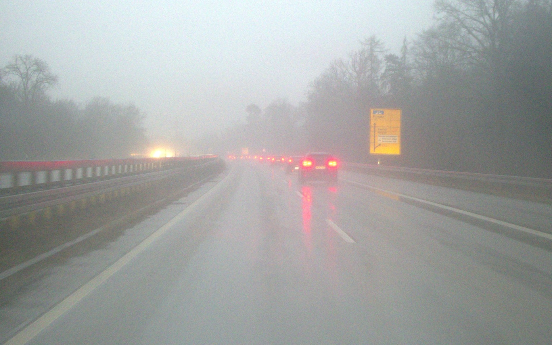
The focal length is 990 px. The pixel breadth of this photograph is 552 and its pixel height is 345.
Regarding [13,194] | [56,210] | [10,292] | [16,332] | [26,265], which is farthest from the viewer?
[56,210]

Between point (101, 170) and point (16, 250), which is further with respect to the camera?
point (101, 170)

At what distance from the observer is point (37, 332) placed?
8380 millimetres

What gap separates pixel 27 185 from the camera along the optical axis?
1684 cm

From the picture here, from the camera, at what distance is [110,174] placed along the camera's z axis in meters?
26.1

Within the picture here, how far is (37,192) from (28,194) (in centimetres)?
142

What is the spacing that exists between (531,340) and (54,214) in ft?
43.0

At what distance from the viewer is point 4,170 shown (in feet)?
48.7

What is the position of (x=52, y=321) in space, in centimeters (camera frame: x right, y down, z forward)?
(-200, 137, 891)

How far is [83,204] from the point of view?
22.2 metres

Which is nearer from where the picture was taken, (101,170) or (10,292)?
(10,292)

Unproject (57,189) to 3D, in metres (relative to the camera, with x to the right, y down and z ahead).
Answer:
(-4.28, 0.41, 19.40)

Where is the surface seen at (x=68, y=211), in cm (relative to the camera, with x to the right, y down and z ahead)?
(-435, 89, 2086)

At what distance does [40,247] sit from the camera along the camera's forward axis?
14.3 metres

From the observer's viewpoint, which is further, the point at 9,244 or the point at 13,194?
the point at 13,194

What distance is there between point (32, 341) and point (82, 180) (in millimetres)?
14298

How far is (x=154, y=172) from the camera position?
119ft

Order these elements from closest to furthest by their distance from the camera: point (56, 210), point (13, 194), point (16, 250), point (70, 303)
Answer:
1. point (70, 303)
2. point (16, 250)
3. point (13, 194)
4. point (56, 210)

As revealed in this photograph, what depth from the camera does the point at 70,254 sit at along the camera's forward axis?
1416cm

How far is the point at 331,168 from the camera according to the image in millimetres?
48182

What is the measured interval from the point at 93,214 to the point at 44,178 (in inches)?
95.7

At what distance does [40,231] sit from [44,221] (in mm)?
1762

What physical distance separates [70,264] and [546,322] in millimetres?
6969
